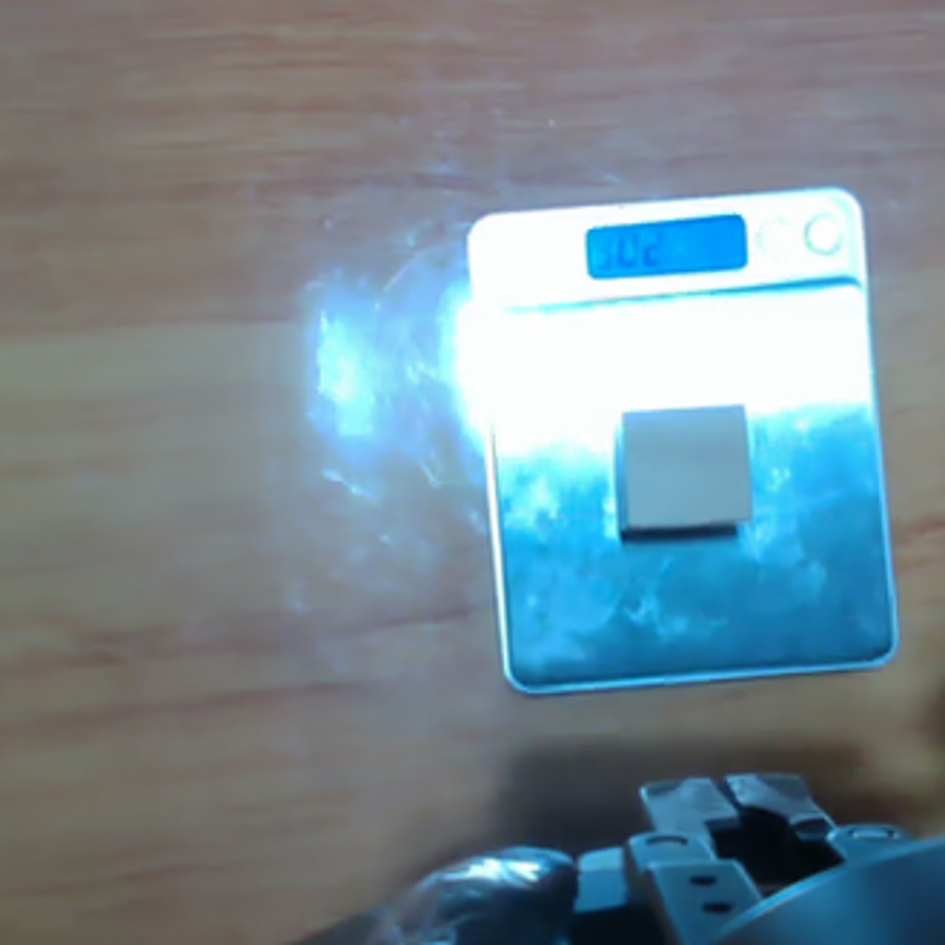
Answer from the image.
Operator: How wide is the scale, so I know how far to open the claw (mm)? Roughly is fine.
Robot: 104
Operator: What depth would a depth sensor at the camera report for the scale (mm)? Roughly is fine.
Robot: 346
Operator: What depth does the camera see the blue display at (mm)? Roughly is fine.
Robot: 348
